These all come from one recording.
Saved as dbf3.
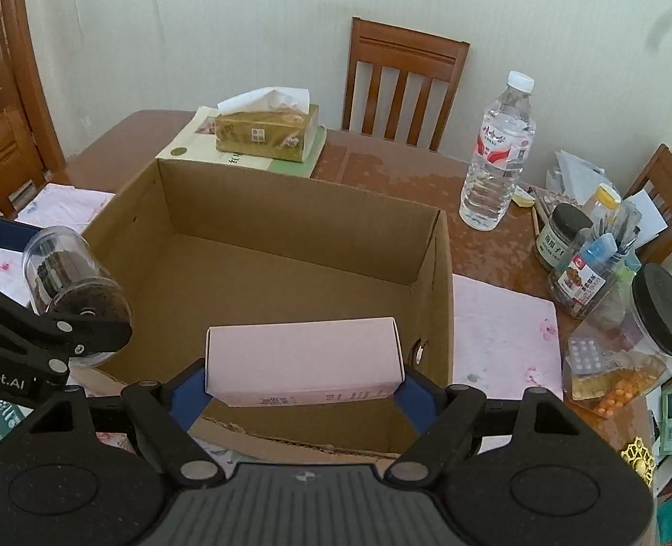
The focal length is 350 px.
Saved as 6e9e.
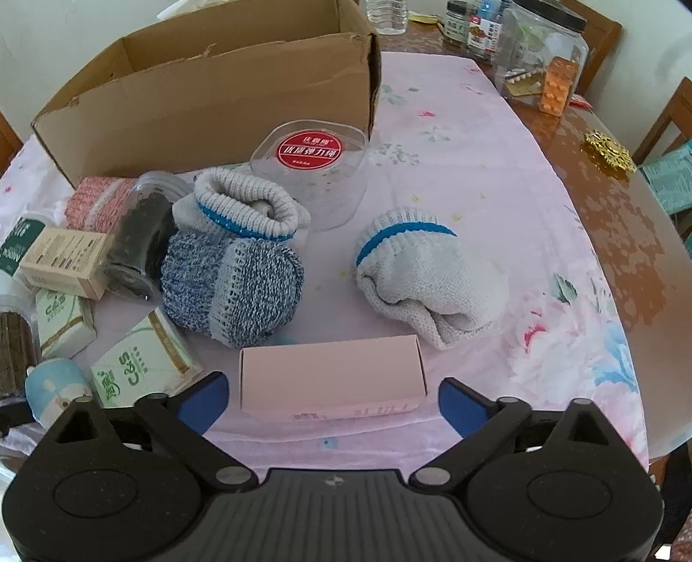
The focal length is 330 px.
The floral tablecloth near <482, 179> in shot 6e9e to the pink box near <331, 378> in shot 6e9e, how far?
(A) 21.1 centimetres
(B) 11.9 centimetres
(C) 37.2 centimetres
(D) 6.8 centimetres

A

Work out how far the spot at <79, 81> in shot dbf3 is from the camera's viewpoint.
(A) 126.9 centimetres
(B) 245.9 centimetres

A

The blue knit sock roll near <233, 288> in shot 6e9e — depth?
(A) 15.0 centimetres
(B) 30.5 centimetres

A

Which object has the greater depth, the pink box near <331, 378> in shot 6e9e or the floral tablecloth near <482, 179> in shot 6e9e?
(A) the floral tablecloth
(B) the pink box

A

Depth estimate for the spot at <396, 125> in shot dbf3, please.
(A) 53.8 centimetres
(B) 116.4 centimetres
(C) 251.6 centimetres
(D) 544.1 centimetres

B

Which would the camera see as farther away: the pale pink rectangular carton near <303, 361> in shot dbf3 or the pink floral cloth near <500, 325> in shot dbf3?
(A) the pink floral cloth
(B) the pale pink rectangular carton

A

